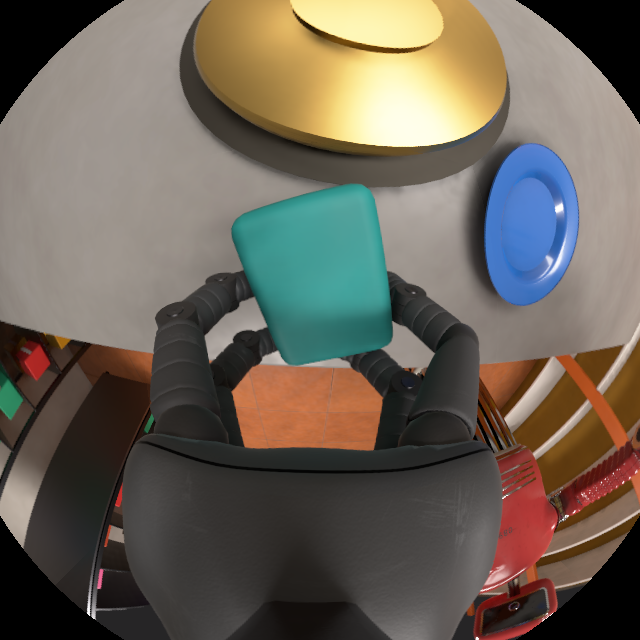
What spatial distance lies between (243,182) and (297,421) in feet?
6.701

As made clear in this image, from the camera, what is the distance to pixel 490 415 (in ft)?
1.548

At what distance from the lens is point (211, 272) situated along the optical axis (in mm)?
198

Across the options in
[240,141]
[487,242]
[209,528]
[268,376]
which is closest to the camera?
[209,528]

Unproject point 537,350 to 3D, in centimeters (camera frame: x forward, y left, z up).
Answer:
(27.4, -39.7, -5.6)

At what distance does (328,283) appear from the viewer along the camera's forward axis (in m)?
0.089

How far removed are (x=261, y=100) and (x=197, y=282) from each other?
0.174m

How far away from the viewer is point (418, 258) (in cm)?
19.4

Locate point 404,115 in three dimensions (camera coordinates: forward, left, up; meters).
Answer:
(0.098, -0.055, 0.134)

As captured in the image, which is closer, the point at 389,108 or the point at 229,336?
the point at 389,108

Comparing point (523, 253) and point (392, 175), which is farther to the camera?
point (523, 253)

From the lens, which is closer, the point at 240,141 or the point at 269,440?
the point at 240,141

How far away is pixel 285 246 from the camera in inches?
3.19

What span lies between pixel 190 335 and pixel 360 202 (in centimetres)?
7.4

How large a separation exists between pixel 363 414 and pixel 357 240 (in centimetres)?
202.0

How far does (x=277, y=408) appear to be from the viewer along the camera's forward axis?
179.3cm

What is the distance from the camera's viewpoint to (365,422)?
76.63 inches

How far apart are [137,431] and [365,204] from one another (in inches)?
81.00

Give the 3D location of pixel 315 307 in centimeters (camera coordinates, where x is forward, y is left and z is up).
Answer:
(9.5, 0.2, 0.5)

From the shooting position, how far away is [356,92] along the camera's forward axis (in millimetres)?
89

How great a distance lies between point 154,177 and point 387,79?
0.680 ft

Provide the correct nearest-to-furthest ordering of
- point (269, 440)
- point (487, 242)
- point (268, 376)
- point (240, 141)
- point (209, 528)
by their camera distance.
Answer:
point (209, 528) → point (240, 141) → point (487, 242) → point (268, 376) → point (269, 440)

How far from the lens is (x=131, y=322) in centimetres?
22.8
